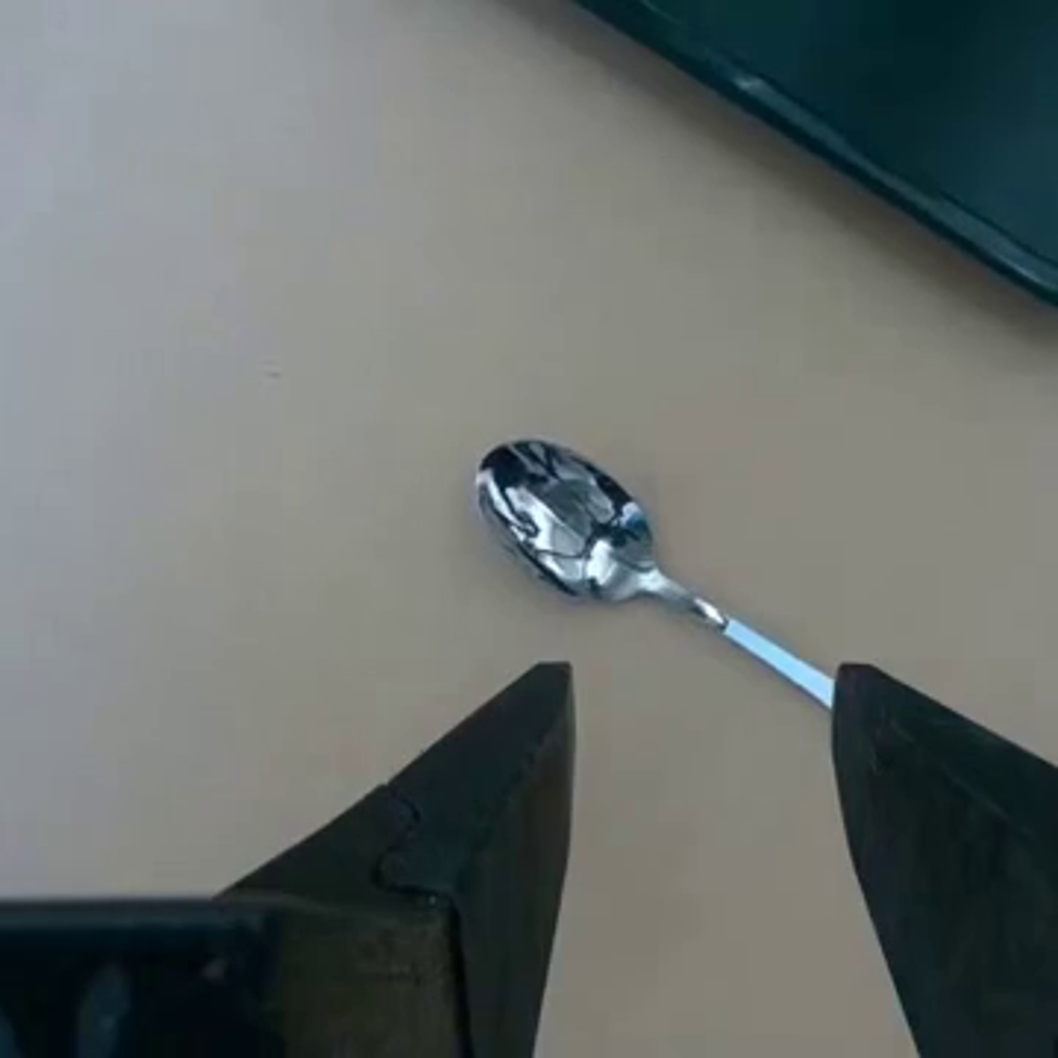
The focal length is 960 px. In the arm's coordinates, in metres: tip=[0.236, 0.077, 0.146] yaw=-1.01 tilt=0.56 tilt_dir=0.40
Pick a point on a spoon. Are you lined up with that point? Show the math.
Spoon: at (562, 512)
Going straight down, the gripper lands at: (599, 724)
Gap right in the image ≈ -0.012 m
Gap up in the image ≈ 0.056 m
Image right, in the arm's axes = (cos(yaw), sin(yaw)) = (cos(-1.01), sin(-1.01)) = (0.532, -0.847)
Image up, in the arm's axes = (-sin(yaw), cos(yaw)) = (0.847, 0.532)
Move = gap right · image right + gap up · image up = -0.012 · (0.532, -0.847) + 0.056 · (0.847, 0.532) = (0.041, 0.040) m
Target = tip + move = (0.236, 0.077) + (0.041, 0.040) = (0.277, 0.117) m
Length of the move = √(0.041² + 0.040²) = 0.057 m
Lined up (within 0.02 m)? 0.057 ≥ 0.02, so no
